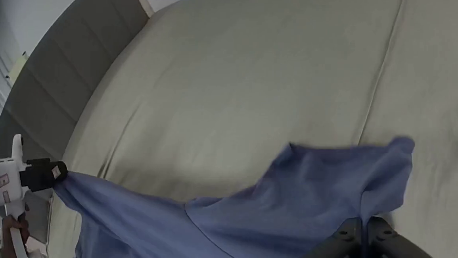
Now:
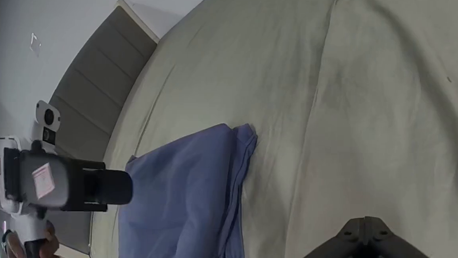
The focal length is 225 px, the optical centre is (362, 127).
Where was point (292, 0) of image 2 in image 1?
[287, 124]
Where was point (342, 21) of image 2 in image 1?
hidden
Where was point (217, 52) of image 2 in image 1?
[180, 154]
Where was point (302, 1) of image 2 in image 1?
[299, 142]
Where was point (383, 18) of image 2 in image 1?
out of view
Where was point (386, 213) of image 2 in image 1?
out of view
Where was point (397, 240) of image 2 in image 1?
on the gripper
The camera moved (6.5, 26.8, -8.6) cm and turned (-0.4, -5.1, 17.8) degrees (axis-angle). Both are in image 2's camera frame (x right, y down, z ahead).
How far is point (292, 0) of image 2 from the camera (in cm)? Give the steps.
Match in image 1: (287, 124)
Lens distortion: too large to triangulate
Depth by eye ≈ 38.0 cm
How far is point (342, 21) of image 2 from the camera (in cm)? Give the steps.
Match in image 1: hidden, so can't triangulate
Depth by eye ≈ 28.6 cm
